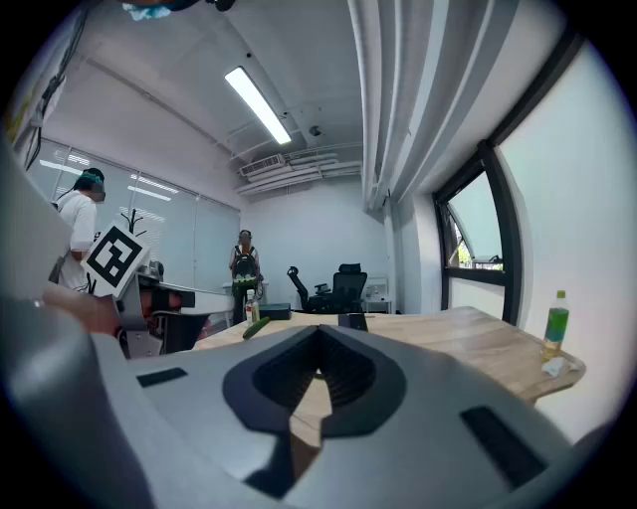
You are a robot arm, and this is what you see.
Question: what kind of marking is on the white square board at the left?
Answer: it has a blocky black and white pattern, like a fiducial marker.

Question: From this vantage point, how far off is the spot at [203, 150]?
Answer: Its depth is about 6.7ft.

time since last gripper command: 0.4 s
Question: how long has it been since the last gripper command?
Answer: it's been 0.4 s since the last gripper command.

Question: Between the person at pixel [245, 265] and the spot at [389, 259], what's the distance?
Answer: Somewhere around 6.3ft.

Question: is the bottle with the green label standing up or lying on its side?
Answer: standing upright

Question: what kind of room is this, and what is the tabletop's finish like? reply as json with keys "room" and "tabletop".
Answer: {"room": "office", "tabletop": "light wood"}

